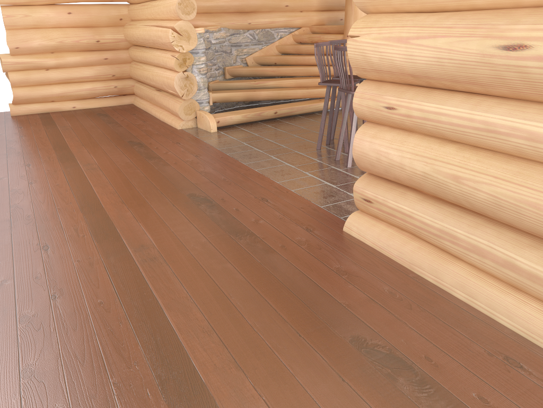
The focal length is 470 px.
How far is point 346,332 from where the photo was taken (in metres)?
2.59

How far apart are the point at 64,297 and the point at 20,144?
189 inches

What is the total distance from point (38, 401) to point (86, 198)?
280 cm

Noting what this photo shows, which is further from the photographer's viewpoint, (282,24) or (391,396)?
(282,24)

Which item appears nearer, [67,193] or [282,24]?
[67,193]

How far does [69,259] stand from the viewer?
3.48 m

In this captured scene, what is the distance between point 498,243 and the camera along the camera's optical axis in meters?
2.67

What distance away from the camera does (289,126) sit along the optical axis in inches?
297

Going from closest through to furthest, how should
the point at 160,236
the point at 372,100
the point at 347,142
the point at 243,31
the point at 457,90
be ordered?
the point at 457,90 < the point at 372,100 < the point at 160,236 < the point at 347,142 < the point at 243,31

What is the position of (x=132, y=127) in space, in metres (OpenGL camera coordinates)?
(-2.30, 1.27, -7.81)

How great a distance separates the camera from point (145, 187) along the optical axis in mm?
4958

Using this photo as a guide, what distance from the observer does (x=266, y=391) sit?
2.20 m

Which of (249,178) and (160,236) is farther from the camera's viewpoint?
(249,178)

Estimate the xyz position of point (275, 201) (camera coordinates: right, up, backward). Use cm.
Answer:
(4, 2, -446)

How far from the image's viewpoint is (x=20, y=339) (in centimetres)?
262

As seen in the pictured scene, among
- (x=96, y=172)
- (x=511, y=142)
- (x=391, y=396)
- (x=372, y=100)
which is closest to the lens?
(x=391, y=396)

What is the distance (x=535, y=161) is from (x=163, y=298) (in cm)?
227

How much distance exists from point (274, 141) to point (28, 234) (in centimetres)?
362

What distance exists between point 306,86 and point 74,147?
4.21 metres

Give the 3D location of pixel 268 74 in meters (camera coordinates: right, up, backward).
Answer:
(-0.06, 2.43, -8.84)

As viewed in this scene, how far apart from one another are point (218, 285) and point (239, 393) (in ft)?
3.22

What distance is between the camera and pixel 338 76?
6414mm

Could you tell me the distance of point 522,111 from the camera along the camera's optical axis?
240 centimetres
